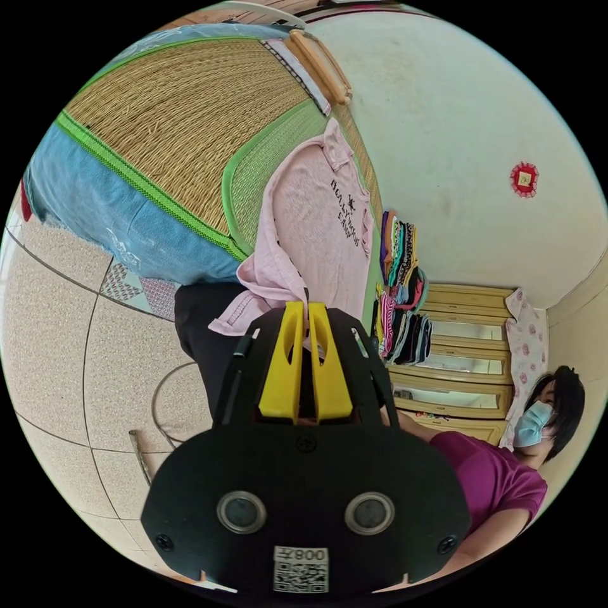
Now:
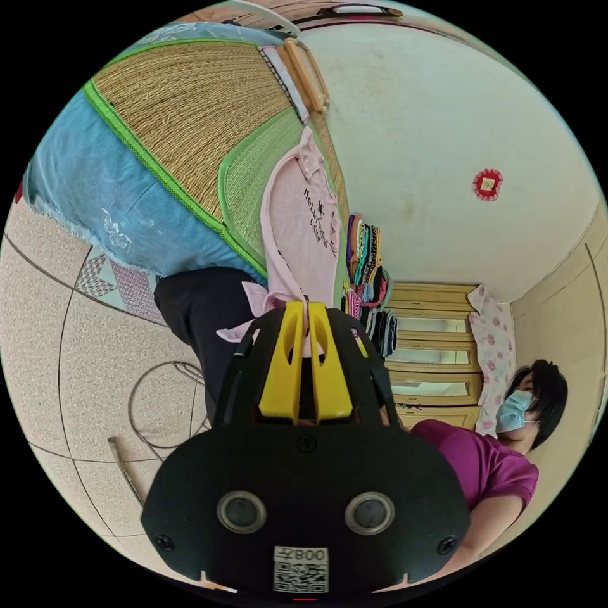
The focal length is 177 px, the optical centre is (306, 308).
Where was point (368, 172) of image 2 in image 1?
[400, 166]
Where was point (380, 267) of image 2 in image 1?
[416, 268]
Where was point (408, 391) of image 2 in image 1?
[437, 399]
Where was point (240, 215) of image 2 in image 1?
[252, 224]
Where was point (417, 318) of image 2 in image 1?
[453, 322]
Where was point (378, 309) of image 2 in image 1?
[412, 312]
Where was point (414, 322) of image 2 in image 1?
[449, 327]
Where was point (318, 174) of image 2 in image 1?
[348, 167]
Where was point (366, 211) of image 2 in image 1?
[400, 207]
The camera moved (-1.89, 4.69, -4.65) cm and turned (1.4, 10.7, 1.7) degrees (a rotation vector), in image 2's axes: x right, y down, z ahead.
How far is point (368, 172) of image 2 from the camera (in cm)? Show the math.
Same point in image 1: (400, 166)
Lens distortion: too large to triangulate
Depth ≈ 114.7 cm
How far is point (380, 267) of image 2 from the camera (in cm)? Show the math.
Same point in image 1: (416, 268)
Lens distortion: too large to triangulate
Depth ≈ 213.9 cm
